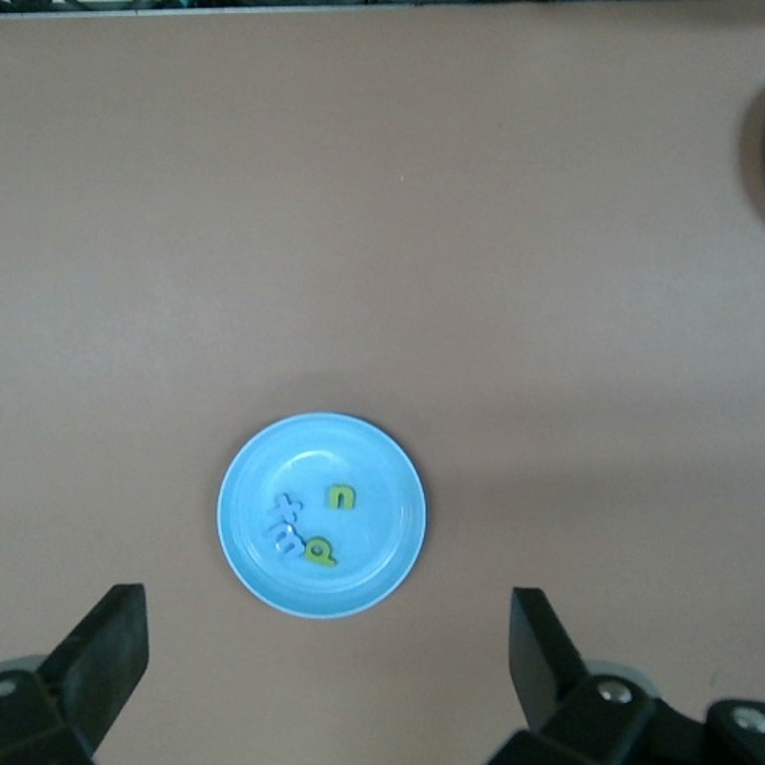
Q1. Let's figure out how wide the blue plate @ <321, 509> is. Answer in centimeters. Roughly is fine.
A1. 20 centimeters

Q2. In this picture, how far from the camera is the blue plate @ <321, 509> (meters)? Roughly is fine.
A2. It's about 0.61 meters away.

